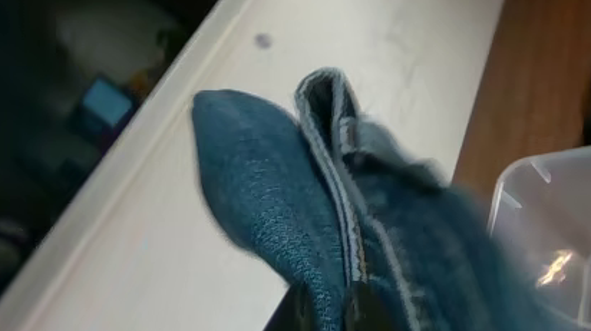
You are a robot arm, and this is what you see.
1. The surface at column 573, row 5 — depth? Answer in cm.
It's 65.1 cm away.
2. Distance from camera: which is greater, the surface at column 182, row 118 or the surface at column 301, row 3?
The surface at column 301, row 3 is deeper.
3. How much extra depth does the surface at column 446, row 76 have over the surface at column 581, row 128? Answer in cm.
16.8 cm more distance.
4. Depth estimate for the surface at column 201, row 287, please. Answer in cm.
Roughly 43.7 cm from the viewpoint.
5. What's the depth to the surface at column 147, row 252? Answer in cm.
The depth is 41.7 cm.
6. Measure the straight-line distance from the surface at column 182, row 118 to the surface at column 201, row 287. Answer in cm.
About 15.9 cm apart.
